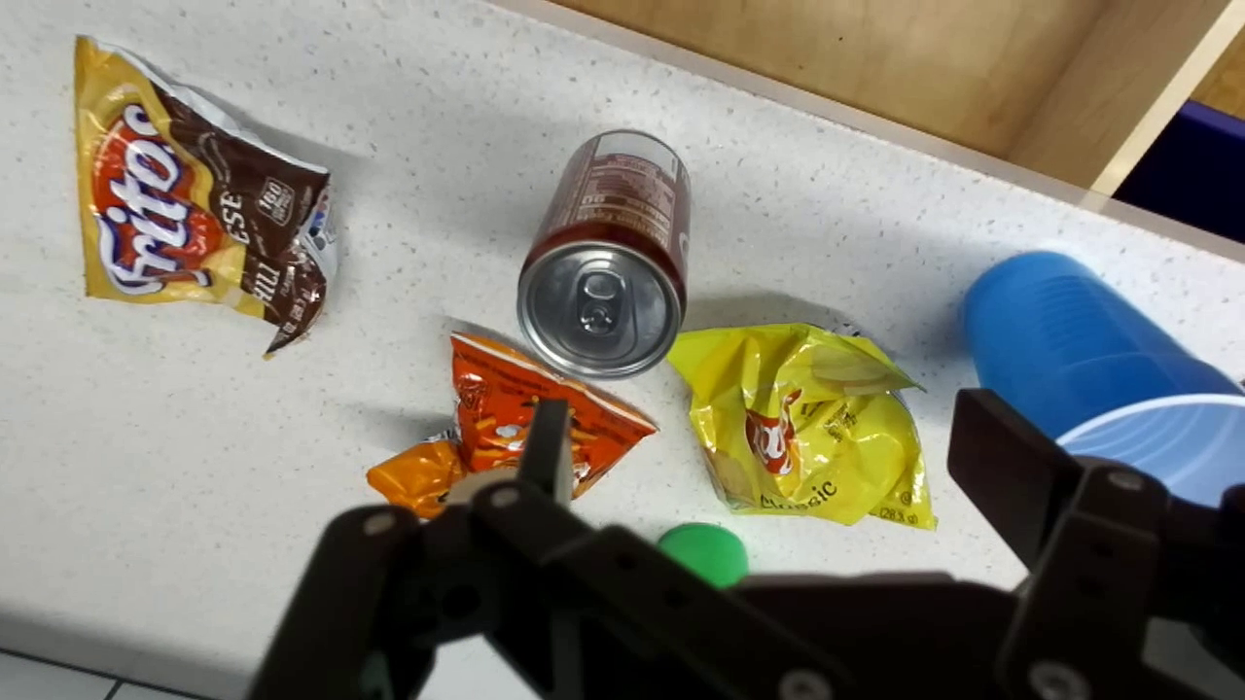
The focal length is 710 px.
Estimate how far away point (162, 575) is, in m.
0.519
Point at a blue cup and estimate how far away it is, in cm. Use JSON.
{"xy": [1080, 341], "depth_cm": 25.8}
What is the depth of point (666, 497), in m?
0.427
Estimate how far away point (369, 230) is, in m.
0.340
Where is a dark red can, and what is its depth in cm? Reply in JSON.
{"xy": [622, 214], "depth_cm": 23.0}
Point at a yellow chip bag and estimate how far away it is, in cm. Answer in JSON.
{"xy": [807, 429], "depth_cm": 34.5}
